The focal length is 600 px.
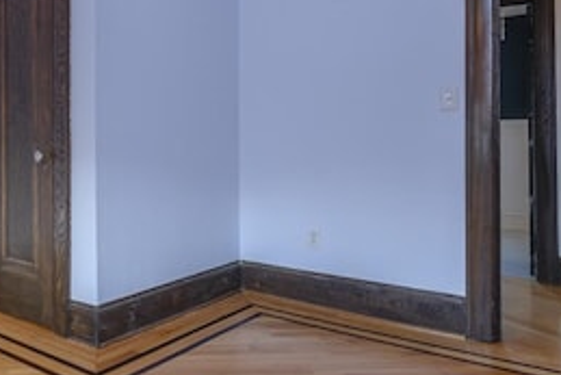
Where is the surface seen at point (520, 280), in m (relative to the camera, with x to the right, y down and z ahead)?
(1.59, 0.61, 4.80)

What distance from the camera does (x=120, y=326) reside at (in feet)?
10.0

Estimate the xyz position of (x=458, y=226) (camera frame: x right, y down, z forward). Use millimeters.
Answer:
(874, 179, 3478)

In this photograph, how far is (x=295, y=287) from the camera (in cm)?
394

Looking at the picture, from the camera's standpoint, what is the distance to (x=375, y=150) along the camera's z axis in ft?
12.0

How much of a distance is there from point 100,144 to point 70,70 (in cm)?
42

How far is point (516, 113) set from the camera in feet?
19.3

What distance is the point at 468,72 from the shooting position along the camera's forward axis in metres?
3.31

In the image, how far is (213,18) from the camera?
3697 millimetres

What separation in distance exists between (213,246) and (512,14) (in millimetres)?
3542

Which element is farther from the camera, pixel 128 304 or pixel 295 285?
pixel 295 285

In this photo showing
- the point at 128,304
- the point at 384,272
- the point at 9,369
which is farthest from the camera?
the point at 384,272

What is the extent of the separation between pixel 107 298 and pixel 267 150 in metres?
1.51

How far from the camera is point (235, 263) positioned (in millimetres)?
4043

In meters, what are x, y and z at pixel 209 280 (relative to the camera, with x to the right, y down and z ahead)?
(-0.47, 0.56, 3.76)

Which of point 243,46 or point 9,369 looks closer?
point 9,369

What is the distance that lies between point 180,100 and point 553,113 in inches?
106

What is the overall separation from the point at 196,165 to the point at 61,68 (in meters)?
1.07

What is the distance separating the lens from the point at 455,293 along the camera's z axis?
11.5 ft

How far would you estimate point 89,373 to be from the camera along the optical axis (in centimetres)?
264

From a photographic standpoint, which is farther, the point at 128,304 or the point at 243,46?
the point at 243,46

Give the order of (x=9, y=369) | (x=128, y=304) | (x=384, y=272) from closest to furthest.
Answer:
(x=9, y=369), (x=128, y=304), (x=384, y=272)

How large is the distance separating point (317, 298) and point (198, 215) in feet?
2.87
